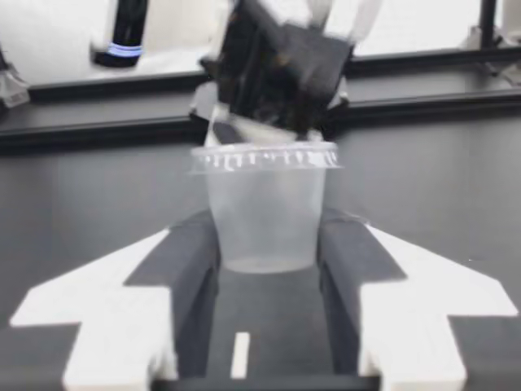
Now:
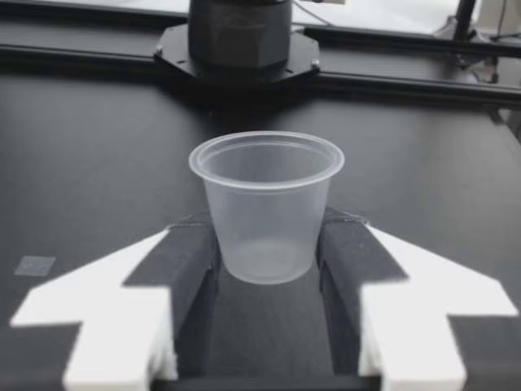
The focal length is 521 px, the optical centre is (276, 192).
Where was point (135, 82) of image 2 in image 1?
[176, 142]
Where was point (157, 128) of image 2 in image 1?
[200, 182]
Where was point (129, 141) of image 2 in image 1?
[175, 198]
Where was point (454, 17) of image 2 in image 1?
[477, 27]
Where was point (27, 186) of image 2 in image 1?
[87, 255]
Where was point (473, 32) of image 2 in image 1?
[499, 37]
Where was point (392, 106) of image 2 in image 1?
[426, 125]
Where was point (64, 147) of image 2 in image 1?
[117, 212]
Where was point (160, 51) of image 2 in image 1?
[195, 109]
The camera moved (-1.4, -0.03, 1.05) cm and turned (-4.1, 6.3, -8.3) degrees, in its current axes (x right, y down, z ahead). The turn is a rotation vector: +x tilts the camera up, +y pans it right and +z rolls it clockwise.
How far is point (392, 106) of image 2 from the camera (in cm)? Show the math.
Same point in image 1: (426, 125)
Lens distortion: small
Corrected for the turn = (426, 125) rotated by (4.1, -6.3, 8.3) degrees = (378, 107)
Disparity in x = 378 - 392 = -14 px
Pixels from centre = 378 - 276 = 102 px
Depth = (focal length * move right - pixels from centre * move ahead) / disparity = (521 * (-1.4) - 102 * 1.05) / (-14) = (-729.4 - 107.1) / (-14) = -836.5 / (-14) = 59.8 cm
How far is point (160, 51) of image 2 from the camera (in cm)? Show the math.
Same point in image 1: (195, 109)
Lens distortion: small
Corrected for the turn = (195, 109) rotated by (4.1, -6.3, 8.3) degrees = (150, 52)
Disparity in x = 150 - 160 = -10 px
Pixels from centre = 150 - 276 = -126 px
Depth = (focal length * move right - pixels from centre * move ahead) / disparity = (521 * (-1.4) - (-126) * 1.05) / (-10) = (-729.4 - (-132.3)) / (-10) = -597.1 / (-10) = 59.7 cm
